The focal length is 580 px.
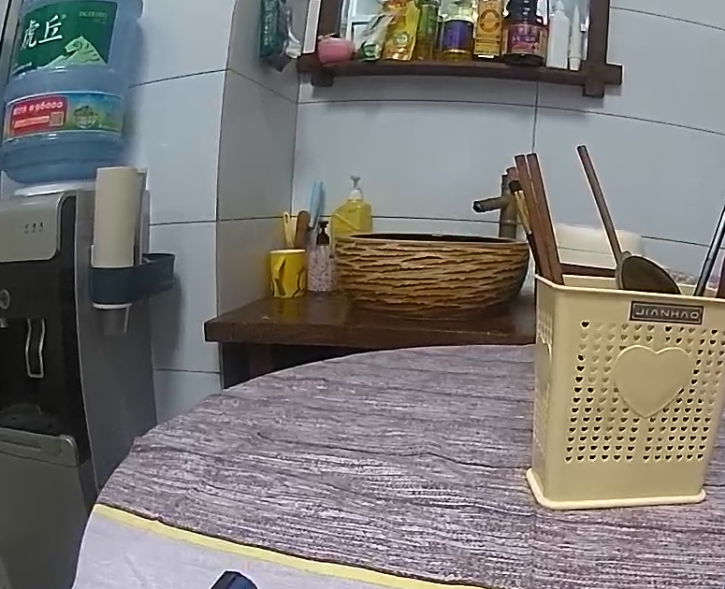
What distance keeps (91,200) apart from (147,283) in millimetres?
182

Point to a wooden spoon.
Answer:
(613, 231)

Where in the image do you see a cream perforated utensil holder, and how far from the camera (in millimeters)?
(631, 399), 337 millimeters

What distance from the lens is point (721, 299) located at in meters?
0.32

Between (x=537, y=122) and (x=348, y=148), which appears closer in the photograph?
(x=537, y=122)

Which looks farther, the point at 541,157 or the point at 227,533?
the point at 541,157

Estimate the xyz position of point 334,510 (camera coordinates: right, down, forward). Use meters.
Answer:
(-0.022, 0.141, 0.362)

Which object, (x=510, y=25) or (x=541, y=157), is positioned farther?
(x=541, y=157)

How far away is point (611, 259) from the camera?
2.761ft

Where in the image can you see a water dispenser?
(42,306)

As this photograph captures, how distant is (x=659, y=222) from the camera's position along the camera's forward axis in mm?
1265

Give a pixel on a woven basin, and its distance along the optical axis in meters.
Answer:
(435, 268), 0.974 meters

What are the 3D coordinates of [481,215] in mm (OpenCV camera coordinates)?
(280, -195, 1364)

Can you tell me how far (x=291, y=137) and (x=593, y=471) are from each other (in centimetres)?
123.3

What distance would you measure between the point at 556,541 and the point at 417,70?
120.7 cm

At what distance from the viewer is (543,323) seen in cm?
36.6

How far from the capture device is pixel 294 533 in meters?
0.34

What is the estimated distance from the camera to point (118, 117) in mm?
1020

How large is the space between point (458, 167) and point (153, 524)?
3.852 feet

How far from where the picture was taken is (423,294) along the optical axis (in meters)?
0.99

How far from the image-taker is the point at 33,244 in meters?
0.85
